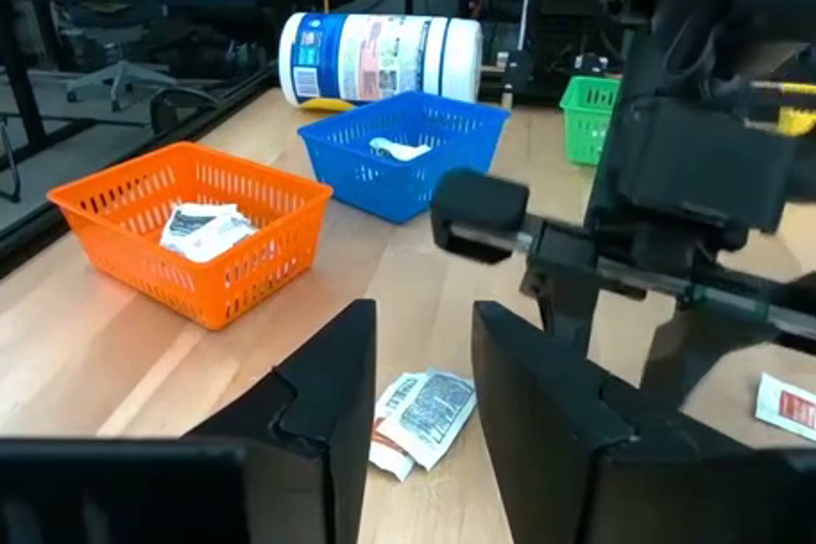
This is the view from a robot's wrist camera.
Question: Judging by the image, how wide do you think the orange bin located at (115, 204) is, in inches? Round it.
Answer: about 7 inches

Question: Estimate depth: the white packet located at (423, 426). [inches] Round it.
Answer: about 10 inches

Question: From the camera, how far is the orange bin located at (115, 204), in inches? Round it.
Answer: about 16 inches

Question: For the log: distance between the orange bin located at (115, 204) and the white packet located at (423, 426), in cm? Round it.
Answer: about 27 centimetres

